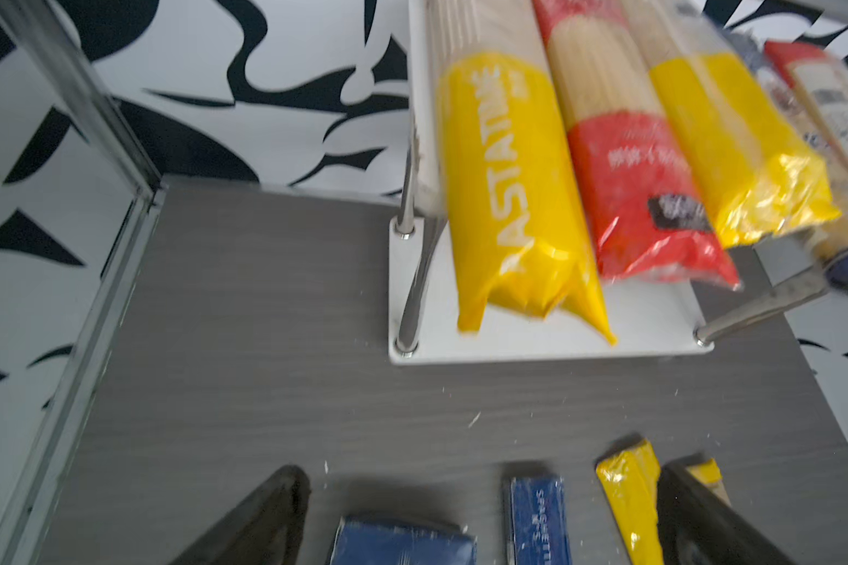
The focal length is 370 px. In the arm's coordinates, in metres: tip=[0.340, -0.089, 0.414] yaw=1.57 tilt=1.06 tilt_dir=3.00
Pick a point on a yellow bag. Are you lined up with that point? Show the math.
Yellow bag: pixel (523, 257)
Going straight down, the gripper lands at: (389, 523)
Error right in the image ≈ 0.022 m
Error up in the image ≈ 0.077 m
Image right, in the arm's axes = (cos(yaw), sin(yaw)) = (cos(1.57), sin(1.57)) = (0.001, 1.000)
Image up, in the arm's axes = (-sin(yaw), cos(yaw)) = (-1.000, 0.001)
Move = error right * image right + error up * image up = 0.022 * (0.001, 1.000) + 0.077 * (-1.000, 0.001) = (-0.077, 0.022) m
New position = tip + move = (0.340, -0.089) + (-0.077, 0.022) = (0.263, -0.067) m
Length of the move = sqrt((-0.077)^2 + 0.022^2) = 0.080 m
Lined up (within 0.02 m)? 0.080 >= 0.02, so no
